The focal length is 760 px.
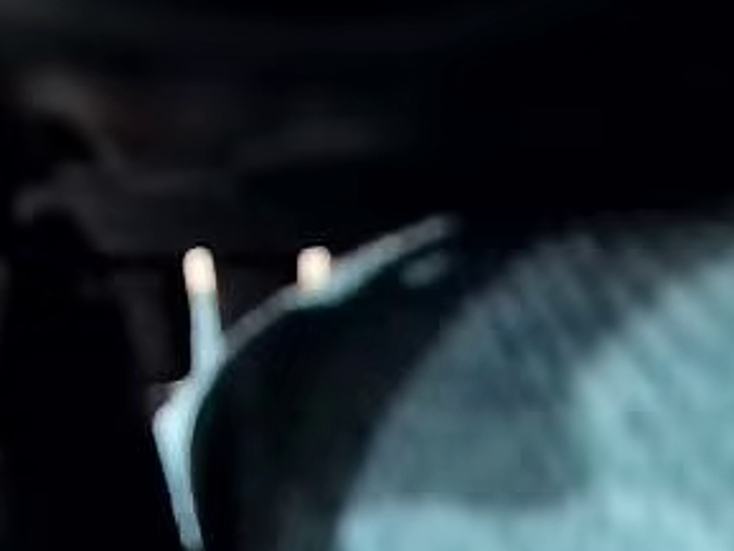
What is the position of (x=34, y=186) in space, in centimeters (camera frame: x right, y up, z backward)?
(-2.7, 0.7, -6.3)

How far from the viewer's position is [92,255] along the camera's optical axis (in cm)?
7.3

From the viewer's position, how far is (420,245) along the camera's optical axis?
7.5 cm

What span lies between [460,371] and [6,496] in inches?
1.53

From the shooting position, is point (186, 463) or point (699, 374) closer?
point (699, 374)

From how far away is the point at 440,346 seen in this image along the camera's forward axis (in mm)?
68

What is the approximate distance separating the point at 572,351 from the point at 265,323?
0.123 ft

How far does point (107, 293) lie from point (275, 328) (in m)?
0.02

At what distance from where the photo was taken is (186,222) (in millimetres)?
69

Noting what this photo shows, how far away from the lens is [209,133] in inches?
2.36

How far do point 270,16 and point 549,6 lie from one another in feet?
0.06

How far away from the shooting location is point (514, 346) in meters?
0.07

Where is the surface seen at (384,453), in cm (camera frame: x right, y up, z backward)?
(0.2, -1.6, -6.7)

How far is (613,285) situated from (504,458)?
1.7cm

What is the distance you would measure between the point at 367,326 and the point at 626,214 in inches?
0.99

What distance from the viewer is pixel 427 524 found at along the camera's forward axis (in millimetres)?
64

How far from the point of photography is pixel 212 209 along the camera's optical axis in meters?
0.07

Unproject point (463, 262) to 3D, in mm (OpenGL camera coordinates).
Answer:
(9, 1, -71)

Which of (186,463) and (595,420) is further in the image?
(186,463)

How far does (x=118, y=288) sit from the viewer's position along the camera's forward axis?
8.7 cm
